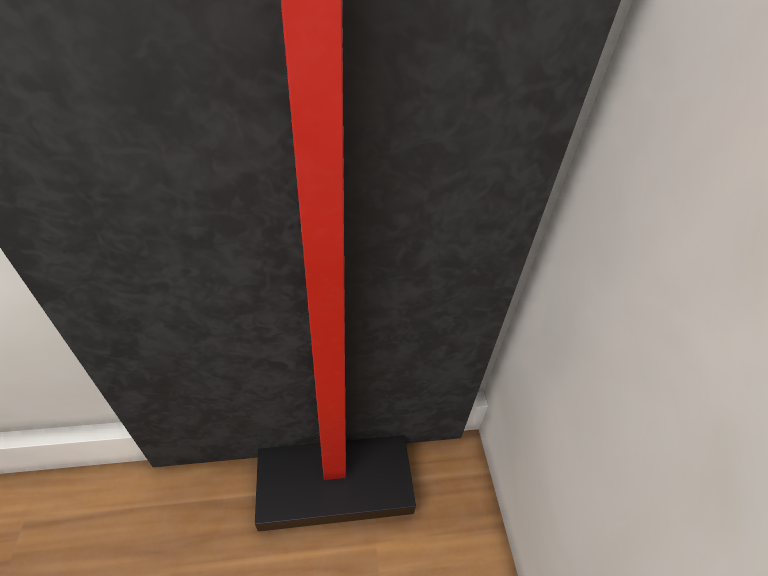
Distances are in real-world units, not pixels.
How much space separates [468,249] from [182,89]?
17.61 inches

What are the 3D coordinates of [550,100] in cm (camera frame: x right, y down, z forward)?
(20.1, -22.6, 60.7)

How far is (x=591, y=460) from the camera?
29.27 inches

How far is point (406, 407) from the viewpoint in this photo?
3.693 ft

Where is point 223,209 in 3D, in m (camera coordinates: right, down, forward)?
(-0.212, -0.104, 0.666)

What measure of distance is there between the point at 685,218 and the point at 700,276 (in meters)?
0.063

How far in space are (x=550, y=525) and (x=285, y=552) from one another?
56.0 cm

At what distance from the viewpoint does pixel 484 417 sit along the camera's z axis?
48.98 inches

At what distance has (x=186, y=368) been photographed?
0.916 meters

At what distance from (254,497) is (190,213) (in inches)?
29.97

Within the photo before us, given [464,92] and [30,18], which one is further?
[464,92]

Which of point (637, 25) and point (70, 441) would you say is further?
point (70, 441)

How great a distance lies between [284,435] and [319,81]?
0.883 metres

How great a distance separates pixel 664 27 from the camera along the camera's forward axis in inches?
21.29

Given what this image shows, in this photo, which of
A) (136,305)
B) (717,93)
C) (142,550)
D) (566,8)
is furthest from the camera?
(142,550)

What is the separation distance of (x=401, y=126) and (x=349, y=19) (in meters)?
0.136

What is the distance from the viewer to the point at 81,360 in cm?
86.1

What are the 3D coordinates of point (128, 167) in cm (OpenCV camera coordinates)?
(-30.6, -14.4, 60.3)

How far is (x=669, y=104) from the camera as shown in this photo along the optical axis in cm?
54.0

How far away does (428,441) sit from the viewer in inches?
50.05

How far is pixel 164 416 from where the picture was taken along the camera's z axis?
102.8 centimetres

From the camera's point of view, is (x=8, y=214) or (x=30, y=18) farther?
(x=8, y=214)

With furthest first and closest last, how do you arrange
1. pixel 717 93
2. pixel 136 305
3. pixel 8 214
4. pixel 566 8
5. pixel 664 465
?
pixel 136 305 → pixel 8 214 → pixel 664 465 → pixel 566 8 → pixel 717 93
